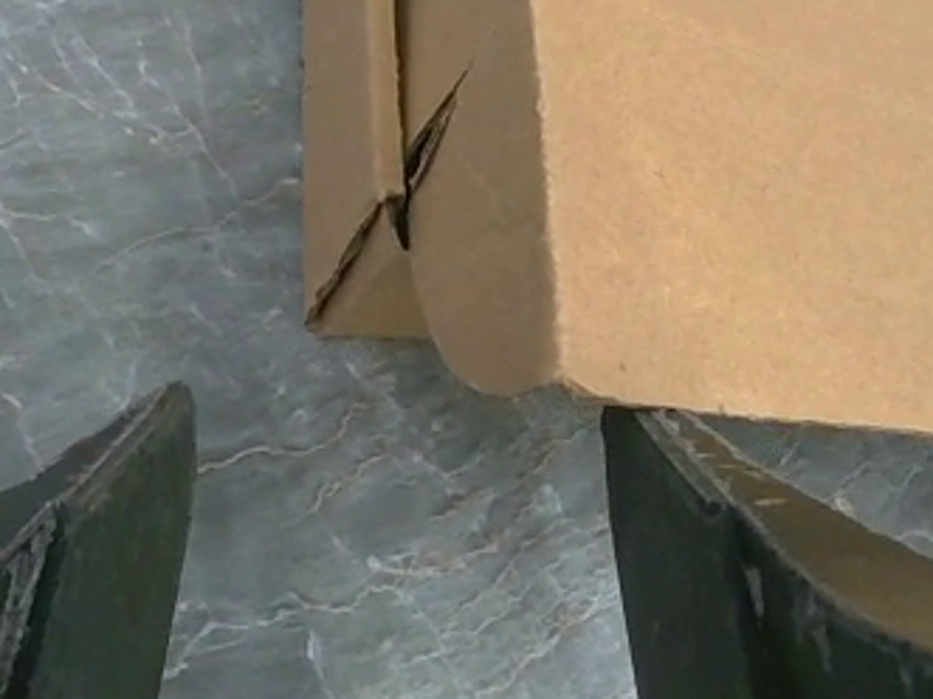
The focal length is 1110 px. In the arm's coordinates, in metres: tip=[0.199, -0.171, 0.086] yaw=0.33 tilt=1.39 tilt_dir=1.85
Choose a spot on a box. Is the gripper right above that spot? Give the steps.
Box: pixel (762, 74)
Going straight down, the gripper lands at: (283, 557)
Gap right in the image ≈ 0.056 m
Gap up in the image ≈ 0.060 m
Image right, in the arm's axes = (cos(yaw), sin(yaw)) = (cos(0.33), sin(0.33)) = (0.946, 0.324)
Image up, in the arm's axes = (-sin(yaw), cos(yaw)) = (-0.324, 0.946)
Move = gap right * image right + gap up * image up = 0.056 * (0.946, 0.324) + 0.060 * (-0.324, 0.946) = (0.034, 0.075) m
New position = tip + move = (0.199, -0.171) + (0.034, 0.075) = (0.233, -0.096) m
Length of the move = sqrt(0.034^2 + 0.075^2) = 0.082 m
Lined up (within 0.02 m)? 0.082 >= 0.02, so no
